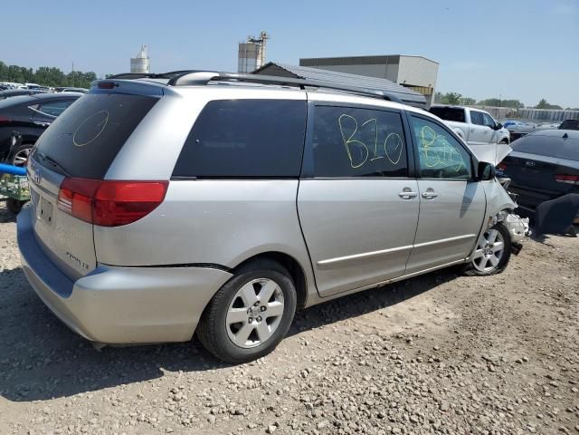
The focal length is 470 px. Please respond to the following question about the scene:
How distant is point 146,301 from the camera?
8.46 feet

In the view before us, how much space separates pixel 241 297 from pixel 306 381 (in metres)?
0.68

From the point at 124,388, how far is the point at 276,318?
1021mm

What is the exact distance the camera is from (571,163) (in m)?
7.50

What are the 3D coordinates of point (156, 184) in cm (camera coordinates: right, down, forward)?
(-71, -18, 251)

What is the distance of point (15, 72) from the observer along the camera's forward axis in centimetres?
7812

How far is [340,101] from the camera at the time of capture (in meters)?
3.44

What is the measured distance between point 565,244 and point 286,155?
554 centimetres

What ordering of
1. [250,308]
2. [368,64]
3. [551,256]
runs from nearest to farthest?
[250,308] → [551,256] → [368,64]

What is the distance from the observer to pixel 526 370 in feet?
11.0

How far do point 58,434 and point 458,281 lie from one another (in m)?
3.98

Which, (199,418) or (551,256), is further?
(551,256)

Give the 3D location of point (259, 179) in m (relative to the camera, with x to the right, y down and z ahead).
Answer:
(-0.19, -0.23, 2.88)

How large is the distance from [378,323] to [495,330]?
3.23 ft

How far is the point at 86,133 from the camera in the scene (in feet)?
9.36

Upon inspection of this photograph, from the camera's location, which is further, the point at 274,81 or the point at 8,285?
the point at 8,285

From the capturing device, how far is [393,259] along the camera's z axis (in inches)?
151

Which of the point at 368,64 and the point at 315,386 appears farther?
the point at 368,64

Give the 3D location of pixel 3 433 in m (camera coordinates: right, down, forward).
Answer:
(-1.44, 1.08, 2.36)

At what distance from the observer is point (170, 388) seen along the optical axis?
9.27 feet

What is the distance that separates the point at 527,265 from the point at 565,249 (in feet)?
3.92

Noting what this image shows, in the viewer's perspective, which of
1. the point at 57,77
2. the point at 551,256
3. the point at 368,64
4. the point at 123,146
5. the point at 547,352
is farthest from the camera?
the point at 57,77

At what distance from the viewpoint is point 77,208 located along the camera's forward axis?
8.38ft
